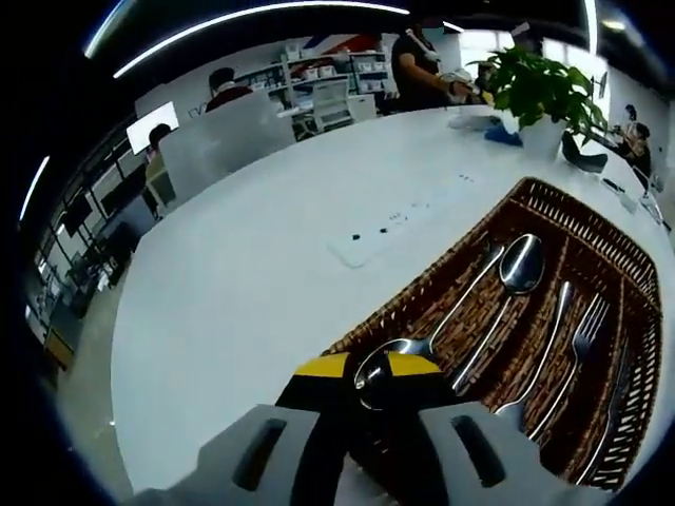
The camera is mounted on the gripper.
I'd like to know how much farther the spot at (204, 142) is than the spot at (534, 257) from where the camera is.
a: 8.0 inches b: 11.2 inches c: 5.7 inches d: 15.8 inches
d
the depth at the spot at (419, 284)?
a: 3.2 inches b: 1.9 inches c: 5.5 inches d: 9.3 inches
c
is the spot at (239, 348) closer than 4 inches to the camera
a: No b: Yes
a
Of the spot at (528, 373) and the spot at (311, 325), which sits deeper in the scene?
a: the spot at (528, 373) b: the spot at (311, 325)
b
